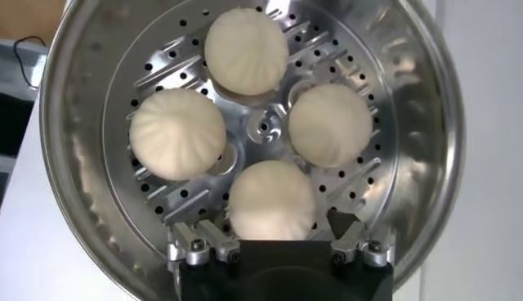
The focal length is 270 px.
**Question:** the others, width
**Answer:** Around 0.073 meters across.

